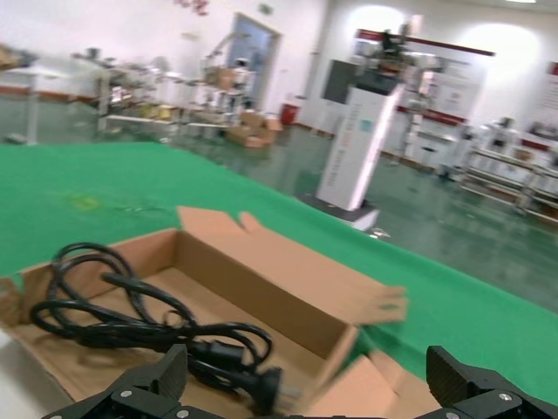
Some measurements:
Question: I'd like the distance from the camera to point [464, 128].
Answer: Depth: 5.598 metres.

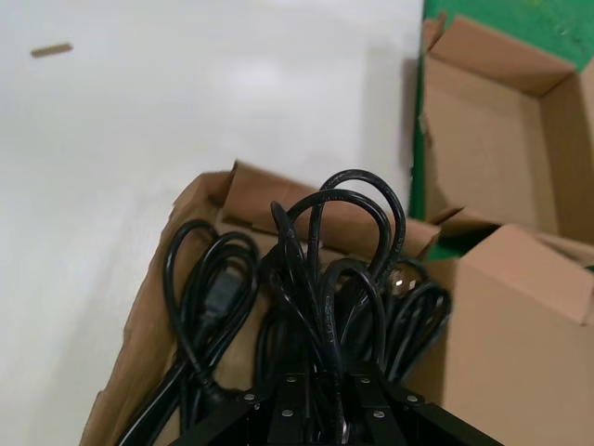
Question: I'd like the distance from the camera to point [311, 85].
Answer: Depth: 0.390 metres.

